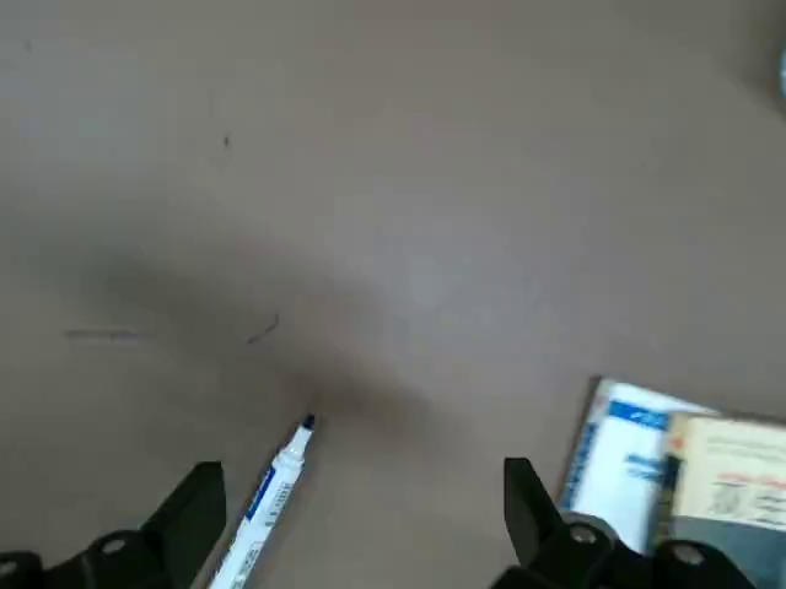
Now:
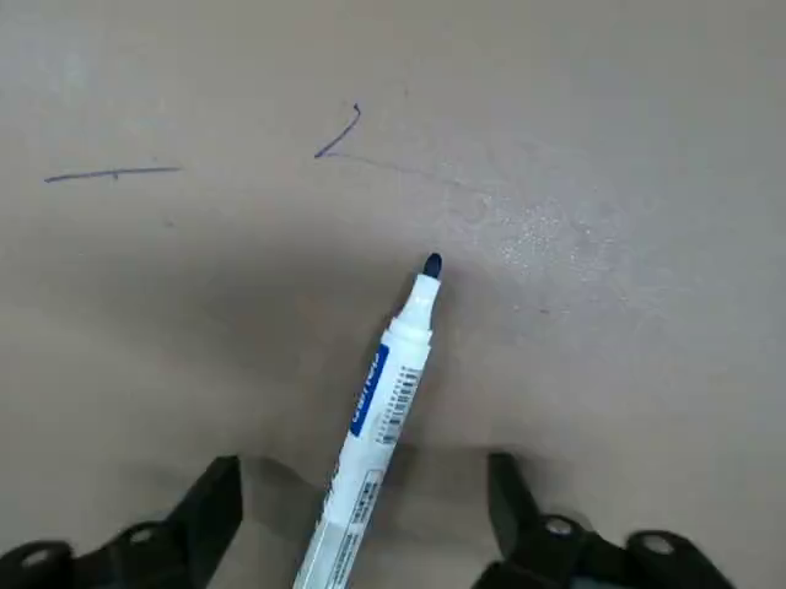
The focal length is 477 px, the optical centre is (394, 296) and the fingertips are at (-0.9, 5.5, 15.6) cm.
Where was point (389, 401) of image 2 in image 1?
[272, 502]
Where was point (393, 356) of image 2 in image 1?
[277, 475]
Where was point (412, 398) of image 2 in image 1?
[286, 498]
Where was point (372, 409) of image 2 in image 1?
[260, 506]
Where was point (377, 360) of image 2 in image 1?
[268, 475]
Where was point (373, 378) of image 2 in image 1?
[264, 487]
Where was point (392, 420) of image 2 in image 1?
[272, 513]
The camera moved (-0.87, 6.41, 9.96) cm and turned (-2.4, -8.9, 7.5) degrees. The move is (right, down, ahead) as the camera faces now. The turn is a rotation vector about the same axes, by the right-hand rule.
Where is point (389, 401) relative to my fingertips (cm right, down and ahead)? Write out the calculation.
Same point in image 1: (272, 502)
Lens distortion: small
With the camera's turn undone = (272, 502) rotated by (2.4, 8.9, -7.5) degrees = (375, 483)
Disparity in y = 483 - 401 = 82 px
Pixels from centre = 483 - 296 = 187 px
Depth = (focal length · move down - pixels from centre · move ahead) / disparity = (477 · 6.41 - 187 · 9.96) / 82 = (3057.57 - 1862.52) / 82 = 1195.05 / 82 = 14.6 cm
Right of the camera = (x - centre x) · depth / focal length = (389 - 394) · 14.6 / 477 = -0.2 cm
Down from the camera = (y - centre y) · depth / focal length = (401 - 296) · 14.6 / 477 = 3.2 cm
From the fingertips = (right, down, depth) - fingertips = (-0.2, 3.2, 14.6) - (-0.9, 5.5, 15.6) = (0.7, -2.3, -1.0) cm
Is that point where the fingertips would close? no
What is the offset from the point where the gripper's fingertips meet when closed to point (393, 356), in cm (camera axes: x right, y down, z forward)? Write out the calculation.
Same point in image 1: (277, 475)
Lens distortion: small
With the camera's turn undone = (277, 475) rotated by (2.4, 8.9, -7.5) degrees = (376, 457)
Disparity in y = 457 - 356 = 101 px
Pixels from centre = 457 - 296 = 161 px
Depth = (focal length · move down - pixels from centre · move ahead) / disparity = (477 · 6.41 - 161 · 9.96) / 101 = (3057.57 - 1603.56) / 101 = 1454.01 / 101 = 14.4 cm
Right of the camera = (x - centre x) · depth / focal length = (393 - 394) · 14.4 / 477 = 0.0 cm
Down from the camera = (y - centre y) · depth / focal length = (356 - 296) · 14.4 / 477 = 1.8 cm
From the fingertips = (right, down, depth) - fingertips = (0.0, 1.8, 14.4) - (-0.9, 5.5, 15.6) = (0.9, -3.7, -1.2) cm
Is that point where the fingertips would close? no
